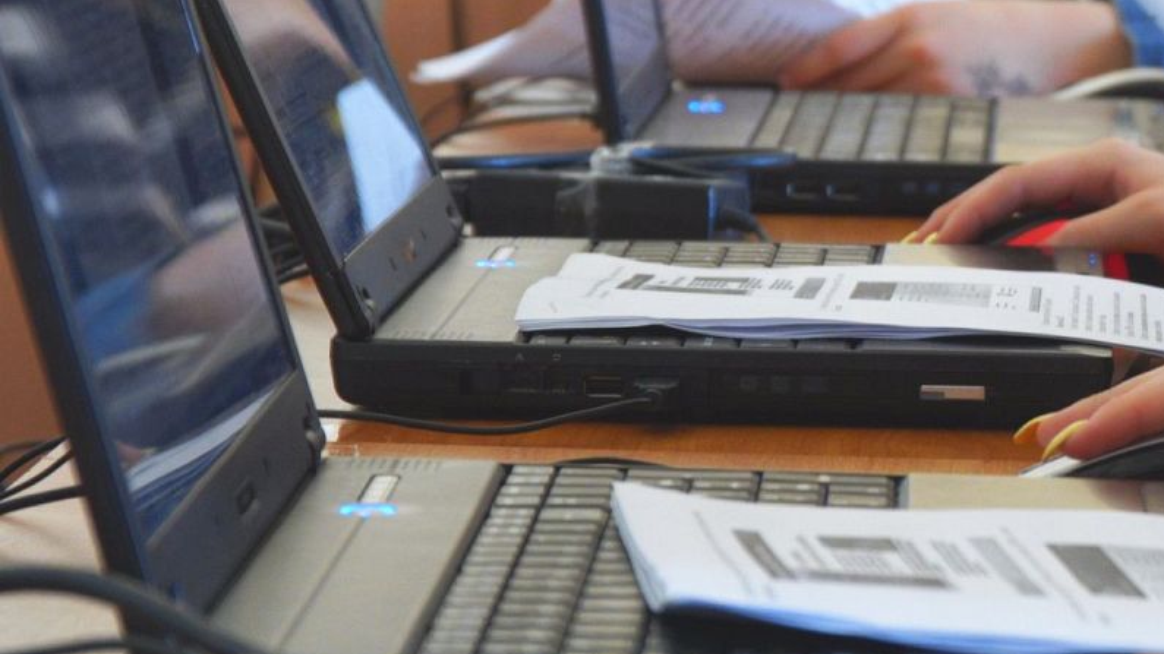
Prompt: I want to know how far the printed document at pixel column 1150, row 606 is from the camera.
A: 7.9 cm
B: 74.9 cm
C: 16.7 cm
D: 35.4 cm
Response: B

Prompt: I want to know how far pixel column 668, row 408 is from the camera.
A: 97.6 cm
B: 164.1 cm
Response: A

Prompt: I want to know how far the laptop keyboard at pixel column 599, row 610 is from the camera.
A: 75.5 cm
B: 17.5 cm
C: 36.4 cm
Response: A

Prompt: I want to know how far pixel column 968, row 597 is from the camera.
A: 39.4 cm
B: 20.8 cm
C: 74.6 cm
Response: C

Prompt: I want to know how far pixel column 896, row 357 is from the camera.
A: 357.5 cm
B: 231.7 cm
C: 150.1 cm
D: 97.3 cm
Response: D

Prompt: I want to know how far pixel column 38, row 12 is from the camera.
A: 75.9 cm
B: 51.8 cm
C: 35.4 cm
Response: A

Prompt: Measure how far pixel column 896, row 357 and the laptop keyboard at pixel column 599, row 610 are from each other.
A: 51.4 cm
B: 5.2 cm
C: 11.1 cm
D: 23.9 cm
Response: D

Prompt: What's the length of the vector from pixel column 38, row 12 to the printed document at pixel column 1150, row 606?
A: 64.4 cm
B: 16.5 cm
C: 32.6 cm
Response: C

